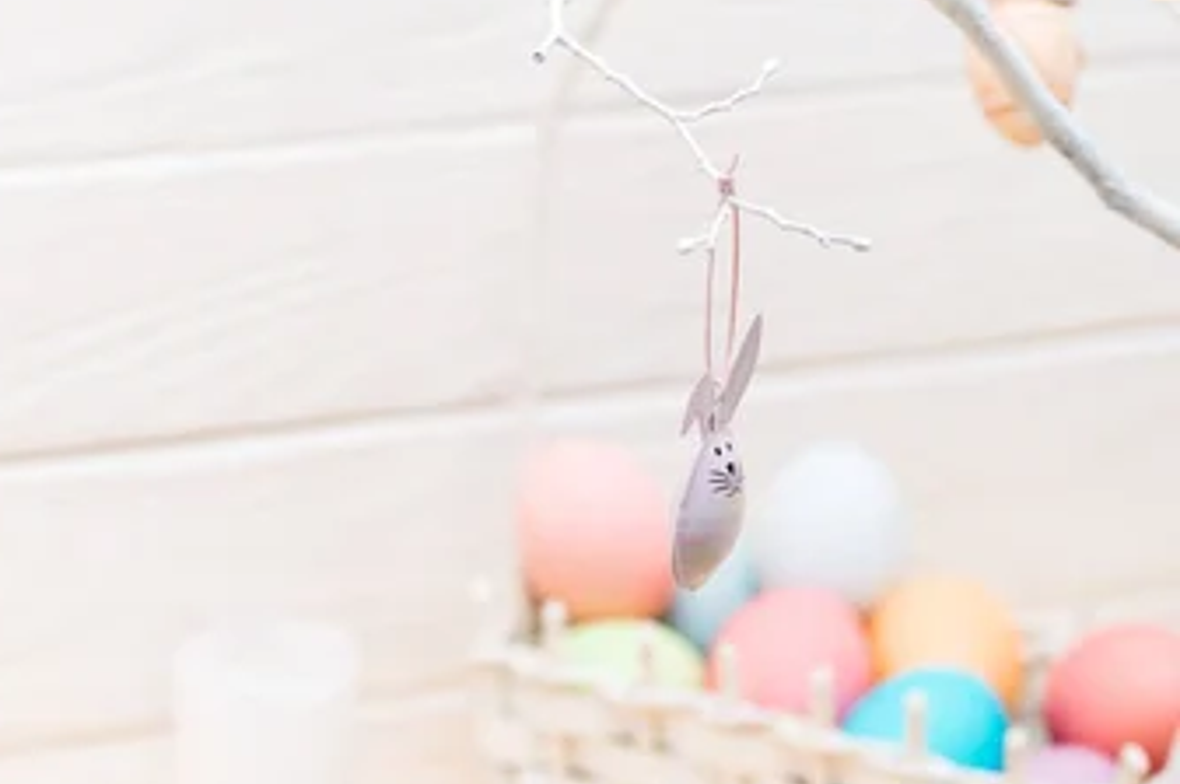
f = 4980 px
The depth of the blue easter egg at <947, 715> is one hundred sixty-eight centimetres.
